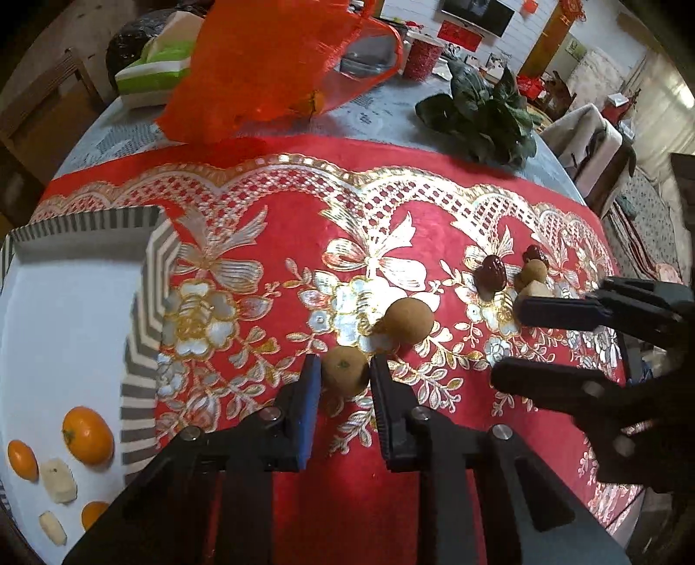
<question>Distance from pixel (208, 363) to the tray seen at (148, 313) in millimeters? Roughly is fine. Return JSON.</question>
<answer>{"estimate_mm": 43}</answer>
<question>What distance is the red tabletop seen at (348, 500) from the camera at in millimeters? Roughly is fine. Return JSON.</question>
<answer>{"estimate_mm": 112}</answer>
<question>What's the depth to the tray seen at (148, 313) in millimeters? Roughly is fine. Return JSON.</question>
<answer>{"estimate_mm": 109}</answer>
